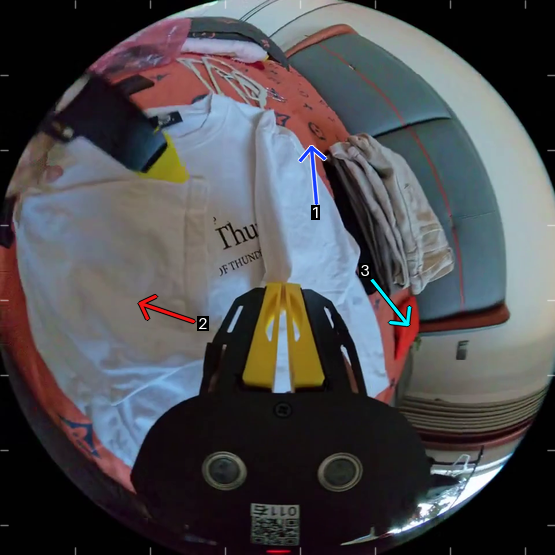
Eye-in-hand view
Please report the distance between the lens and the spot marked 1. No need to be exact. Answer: Maybe 32cm.
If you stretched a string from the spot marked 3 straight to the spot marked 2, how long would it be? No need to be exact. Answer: Somewhere around 78cm.
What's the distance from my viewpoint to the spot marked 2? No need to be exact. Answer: Around 13cm.
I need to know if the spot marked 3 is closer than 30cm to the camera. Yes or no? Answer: no
